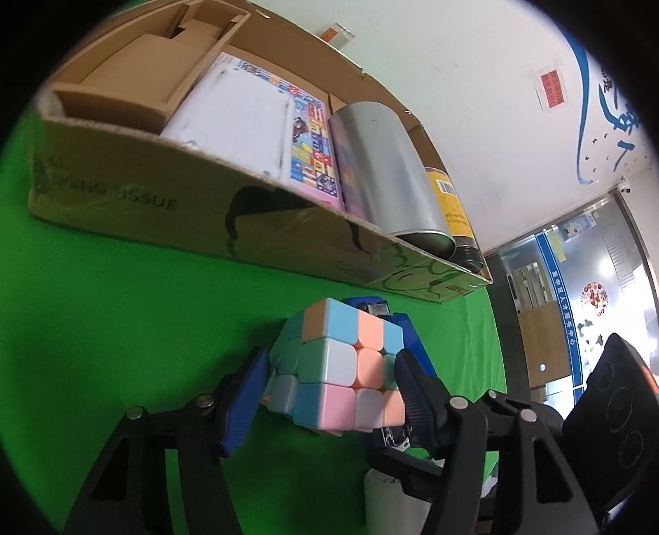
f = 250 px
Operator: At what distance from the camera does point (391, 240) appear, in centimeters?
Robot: 13.8 centimeters.
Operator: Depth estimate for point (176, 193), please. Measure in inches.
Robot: 3.2 inches.
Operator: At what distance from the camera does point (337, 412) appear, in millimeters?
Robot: 90 millimeters.
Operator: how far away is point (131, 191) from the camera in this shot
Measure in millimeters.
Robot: 71 millimeters.
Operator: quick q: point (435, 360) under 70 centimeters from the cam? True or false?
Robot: True.
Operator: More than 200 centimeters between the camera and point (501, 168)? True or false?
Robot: False.
